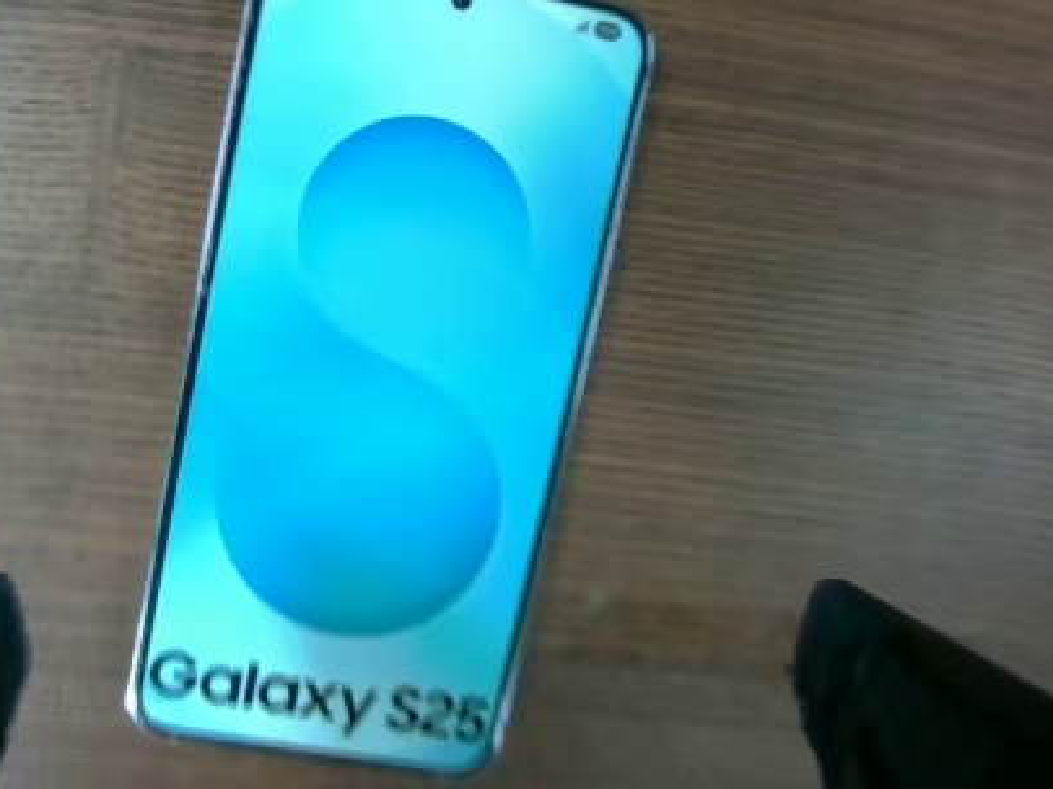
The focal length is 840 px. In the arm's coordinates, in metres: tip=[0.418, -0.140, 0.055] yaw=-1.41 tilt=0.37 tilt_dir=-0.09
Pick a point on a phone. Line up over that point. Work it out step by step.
Phone: at (437, 102)
Spot straight below the gripper: (387, 481)
Offset right in the image ~ 0.008 m
Offset up in the image ~ 0.067 m
Image right, in the arm's axes = (cos(yaw), sin(yaw)) = (cos(-1.41), sin(-1.41)) = (0.160, -0.987)
Image up, in the arm's axes = (-sin(yaw), cos(yaw)) = (0.987, 0.160)
Move = offset right * image right + offset up * image up = 0.008 * (0.160, -0.987) + 0.067 * (0.987, 0.160) = (0.067, 0.003) m
Target = tip + move = (0.418, -0.140) + (0.067, 0.003) = (0.485, -0.137) m
Distance to move = sqrt(0.067**2 + 0.003**2) = 0.067 m
Lined up before the move (within 0.02 m)? 0.067 >= 0.02, so no
